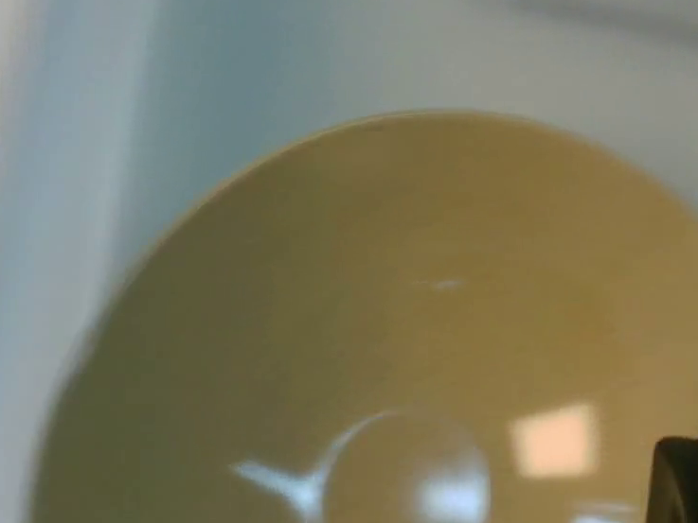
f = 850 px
- How far are the spot at pixel (438, 77) and the spot at pixel (78, 180) from each other?
1) 165 millimetres
2) 305 millimetres
3) 89 millimetres
- 1)
- How far are the spot at pixel (435, 481) and the spot at pixel (399, 300) from each other?
1) 67 millimetres
2) 32 millimetres
- 1)
- How far are the spot at pixel (313, 360) and the spot at pixel (116, 268) from each other?
1) 17 millimetres
2) 32 millimetres
3) 106 millimetres
4) 58 millimetres
- 3)
- At what distance from the camera does the spot at pixel (313, 360) appear?
1) 3149 millimetres
2) 298 millimetres
3) 1436 millimetres
4) 654 millimetres
- 2)
- Depth-wise, the spot at pixel (399, 300) or the spot at pixel (116, 268): which comes first?
1) the spot at pixel (116, 268)
2) the spot at pixel (399, 300)
- 2)
- If I'm looking through this camera, how far away is the spot at pixel (78, 180)?
1) 780 millimetres
2) 537 millimetres
3) 1135 millimetres
4) 369 millimetres
- 4)
